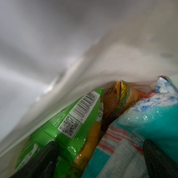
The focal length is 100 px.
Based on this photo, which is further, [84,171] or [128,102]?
[128,102]

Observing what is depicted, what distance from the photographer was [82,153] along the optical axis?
9.4 centimetres

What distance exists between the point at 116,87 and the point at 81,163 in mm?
80

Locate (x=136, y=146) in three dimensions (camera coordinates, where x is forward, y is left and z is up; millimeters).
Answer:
(89, -45, -50)

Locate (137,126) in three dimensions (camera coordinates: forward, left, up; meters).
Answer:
(0.096, -0.050, -0.036)

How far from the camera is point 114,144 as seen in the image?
0.090 meters

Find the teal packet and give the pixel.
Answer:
(161, 120)

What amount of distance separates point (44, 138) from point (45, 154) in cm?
2.2

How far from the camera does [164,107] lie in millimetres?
91

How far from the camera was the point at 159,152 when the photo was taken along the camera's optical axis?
0.068 m

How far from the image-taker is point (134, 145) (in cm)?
8.9

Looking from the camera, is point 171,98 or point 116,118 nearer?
point 171,98

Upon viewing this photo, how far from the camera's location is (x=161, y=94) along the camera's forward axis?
97 mm

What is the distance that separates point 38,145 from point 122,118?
3.30 inches

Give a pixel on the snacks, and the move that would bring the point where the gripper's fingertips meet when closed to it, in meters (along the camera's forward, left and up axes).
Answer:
(121, 95), offset (0.018, -0.028, 0.043)

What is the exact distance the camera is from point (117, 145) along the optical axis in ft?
0.292

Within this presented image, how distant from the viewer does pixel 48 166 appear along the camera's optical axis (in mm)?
82

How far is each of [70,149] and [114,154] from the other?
0.131 feet
